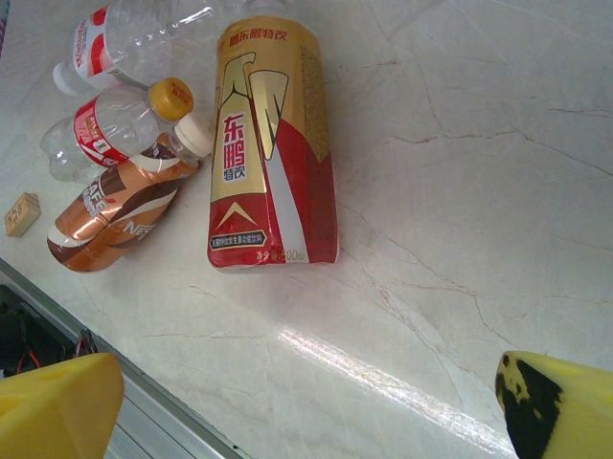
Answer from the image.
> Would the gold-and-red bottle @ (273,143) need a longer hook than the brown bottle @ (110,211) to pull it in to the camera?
no
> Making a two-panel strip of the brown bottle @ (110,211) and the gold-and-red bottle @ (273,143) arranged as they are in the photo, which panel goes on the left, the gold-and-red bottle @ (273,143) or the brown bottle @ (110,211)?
the brown bottle
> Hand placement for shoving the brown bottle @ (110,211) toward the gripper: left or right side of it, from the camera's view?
left
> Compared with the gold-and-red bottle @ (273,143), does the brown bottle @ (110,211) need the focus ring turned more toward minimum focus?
no
